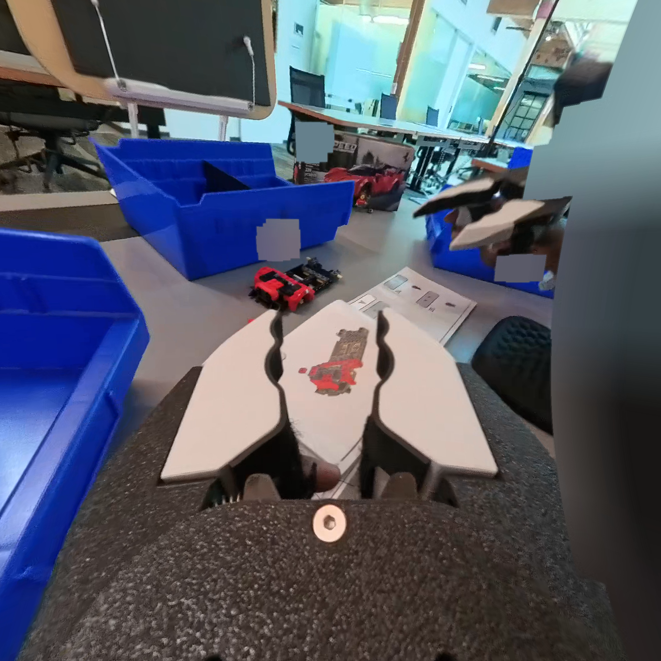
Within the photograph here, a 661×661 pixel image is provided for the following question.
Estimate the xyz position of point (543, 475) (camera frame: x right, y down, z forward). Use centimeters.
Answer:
(4.6, 3.2, 6.0)

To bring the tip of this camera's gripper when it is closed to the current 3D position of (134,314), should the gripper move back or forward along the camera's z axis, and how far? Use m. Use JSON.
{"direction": "forward", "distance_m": 0.046}

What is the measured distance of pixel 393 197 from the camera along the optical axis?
2.315 ft

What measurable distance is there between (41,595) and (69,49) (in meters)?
0.514

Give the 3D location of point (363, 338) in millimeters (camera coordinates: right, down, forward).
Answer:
(35, 9, 289)

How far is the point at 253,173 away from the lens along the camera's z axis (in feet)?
1.710

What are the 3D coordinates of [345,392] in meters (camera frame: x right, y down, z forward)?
(0.014, 0.055, 0.246)

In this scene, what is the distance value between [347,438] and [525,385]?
0.643ft

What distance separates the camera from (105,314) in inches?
7.31

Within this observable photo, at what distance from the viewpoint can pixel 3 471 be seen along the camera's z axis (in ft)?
0.510

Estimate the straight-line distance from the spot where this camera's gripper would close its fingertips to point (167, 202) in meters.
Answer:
0.230

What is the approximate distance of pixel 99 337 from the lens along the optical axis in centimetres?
19.5

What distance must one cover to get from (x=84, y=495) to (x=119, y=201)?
0.399 meters

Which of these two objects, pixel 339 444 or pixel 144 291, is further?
pixel 144 291

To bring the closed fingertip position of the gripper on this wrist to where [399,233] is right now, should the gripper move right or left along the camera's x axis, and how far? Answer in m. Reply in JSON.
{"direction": "right", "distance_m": 0.152}

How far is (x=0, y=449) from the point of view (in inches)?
6.42

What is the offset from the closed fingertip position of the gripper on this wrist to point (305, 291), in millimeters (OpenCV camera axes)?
(-29, -38, 183)

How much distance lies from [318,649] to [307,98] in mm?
3463

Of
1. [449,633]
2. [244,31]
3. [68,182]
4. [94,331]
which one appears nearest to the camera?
[449,633]

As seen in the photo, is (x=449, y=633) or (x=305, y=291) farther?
(x=305, y=291)

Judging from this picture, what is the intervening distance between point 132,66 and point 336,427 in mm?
513

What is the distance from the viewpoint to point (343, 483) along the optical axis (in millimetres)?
193

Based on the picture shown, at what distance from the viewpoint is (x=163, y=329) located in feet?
0.885

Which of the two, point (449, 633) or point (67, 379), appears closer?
point (449, 633)

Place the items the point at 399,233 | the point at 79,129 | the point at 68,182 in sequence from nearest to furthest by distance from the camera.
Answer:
the point at 399,233
the point at 79,129
the point at 68,182

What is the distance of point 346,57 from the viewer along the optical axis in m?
4.438

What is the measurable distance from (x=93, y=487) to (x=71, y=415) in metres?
0.111
